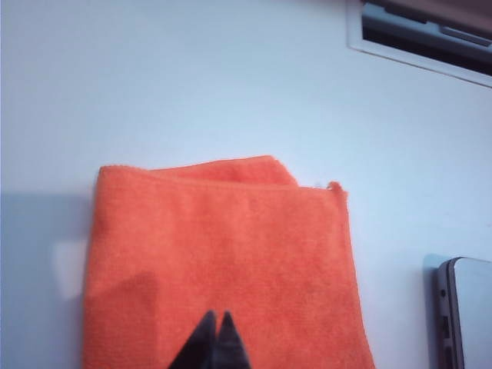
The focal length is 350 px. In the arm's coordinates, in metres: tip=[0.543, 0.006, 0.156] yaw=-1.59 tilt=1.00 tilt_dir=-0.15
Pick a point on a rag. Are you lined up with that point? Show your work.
Rag: at (218, 265)
Where the gripper would land if lowered straight down: (190, 345)
Error right in the image ≈ 0.010 m
Error up in the image ≈ 0.041 m
Image right, in the arm's axes = (cos(yaw), sin(yaw)) = (cos(-1.59), sin(-1.59)) = (-0.019, -1.000)
Image up, in the arm's axes = (-sin(yaw), cos(yaw)) = (1.000, -0.019)
Move = error right × image right + error up × image up = 0.010 × (-0.019, -1.000) + 0.041 × (1.000, -0.019) = (0.041, -0.011) m
New position = tip + move = (0.543, 0.006) + (0.041, -0.011) = (0.584, -0.005) m
Length of the move = √(0.041² + (-0.011)²) = 0.042 m
Lined up (within 0.02 m)? 0.042 ≥ 0.02, so no
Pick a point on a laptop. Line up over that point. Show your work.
Laptop: at (464, 312)
Where the gripper would land if lowered straight down: (190, 345)
Error right in the image ≈ 0.163 m
Error up in the image ≈ 0.023 m
Image right, in the arm's axes = (cos(yaw), sin(yaw)) = (cos(-1.59), sin(-1.59)) = (-0.019, -1.000)
Image up, in the arm's axes = (-sin(yaw), cos(yaw)) = (1.000, -0.019)
Move = error right × image right + error up × image up = 0.163 × (-0.019, -1.000) + 0.023 × (1.000, -0.019) = (0.020, -0.163) m
New position = tip + move = (0.543, 0.006) + (0.020, -0.163) = (0.563, -0.157) m
Length of the move = √(0.020² + (-0.163)²) = 0.164 m
Lined up before the move (within 0.02 m)? 0.164 ≥ 0.02, so no
